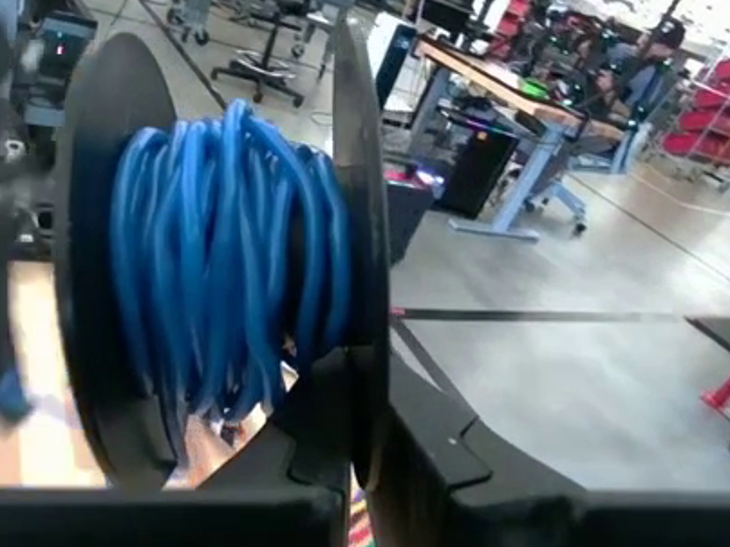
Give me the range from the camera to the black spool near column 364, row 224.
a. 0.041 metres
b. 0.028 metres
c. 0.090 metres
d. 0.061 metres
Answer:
c
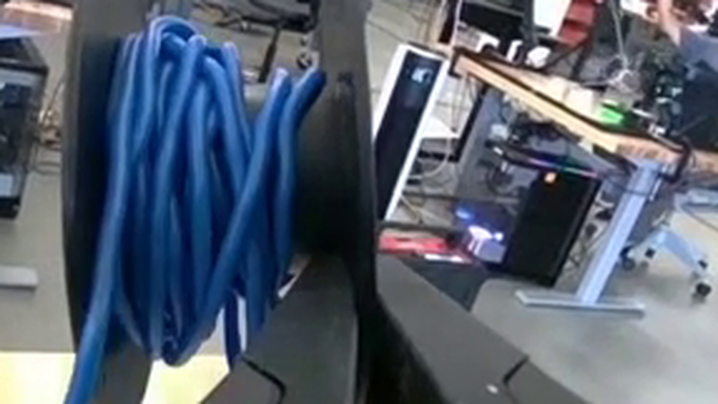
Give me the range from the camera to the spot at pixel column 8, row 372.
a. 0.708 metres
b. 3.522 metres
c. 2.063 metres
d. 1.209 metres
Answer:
a
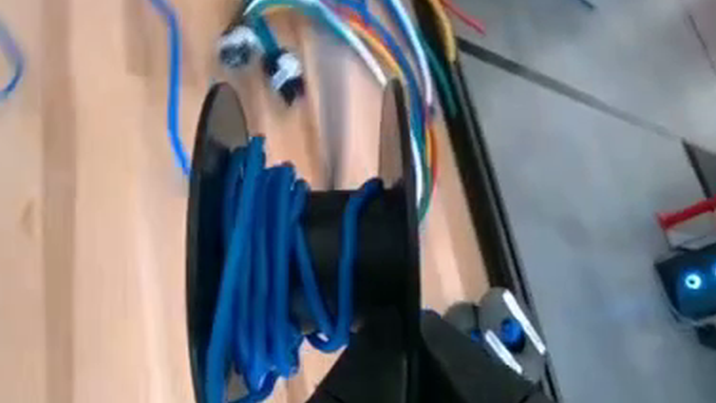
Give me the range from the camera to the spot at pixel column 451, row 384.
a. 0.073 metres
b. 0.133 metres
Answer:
a
